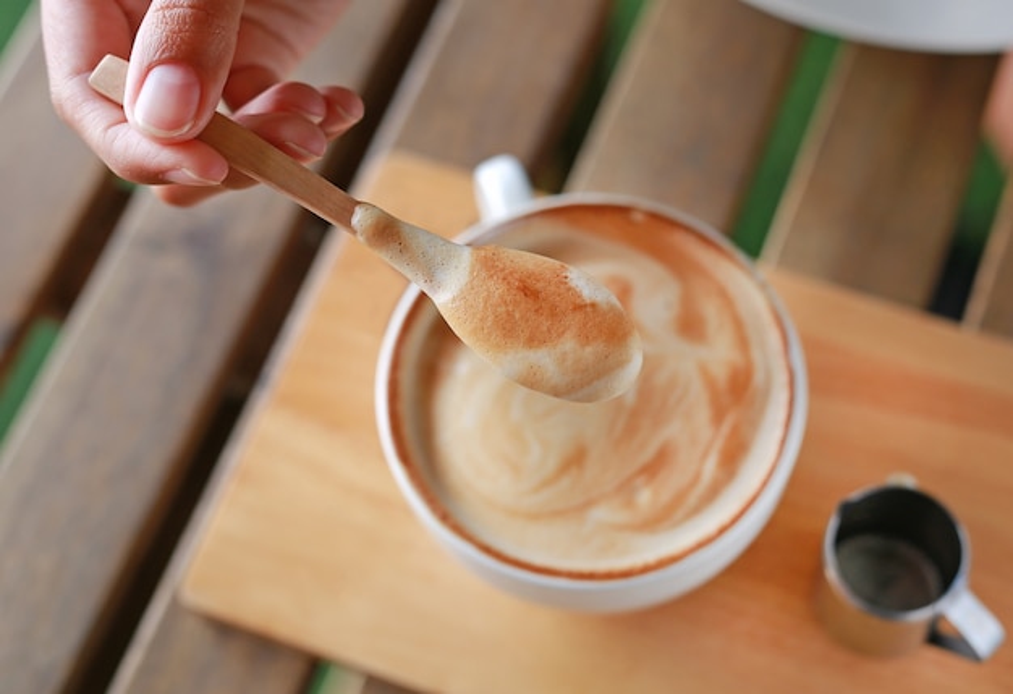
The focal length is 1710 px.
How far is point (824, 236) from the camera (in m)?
0.502
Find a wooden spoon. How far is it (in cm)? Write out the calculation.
Location: (458, 279)
Opposite edges: (94, 70), (633, 376)
Size in pixels = √((633 − 94)² + (376 − 70)²) = 620 px
Real size ≈ 13.1 cm
Distance from the camera = focal length × real size ÷ size in pixels = 1710 × 13.1 ÷ 620 = 36.1 cm
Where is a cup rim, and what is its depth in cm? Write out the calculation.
Location: (601, 578)
Opposite edges: (381, 439), (808, 384)
Size in pixels = √((808 − 381)² + (439 − 384)²) = 431 px
Real size ≈ 10.3 cm
Distance from the camera = focal length × real size ÷ size in pixels = 1710 × 10.3 ÷ 431 = 40.9 cm
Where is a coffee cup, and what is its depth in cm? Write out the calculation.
Location: (618, 452)
Opposite edges: (434, 536), (771, 290)
Size in pixels = √((771 − 434)² + (536 − 290)²) = 417 px
Real size ≈ 10.1 cm
Distance from the camera = focal length × real size ÷ size in pixels = 1710 × 10.1 ÷ 417 = 41.4 cm
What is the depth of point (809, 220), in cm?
50.4
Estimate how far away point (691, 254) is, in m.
0.435
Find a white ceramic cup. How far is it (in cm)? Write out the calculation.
Location: (557, 588)
Opposite edges: (476, 170), (680, 594)
Size in pixels = √((680 − 476)² + (594 − 170)²) = 471 px
Real size ≈ 11.2 cm
Distance from the camera = focal length × real size ÷ size in pixels = 1710 × 11.2 ÷ 471 = 40.7 cm
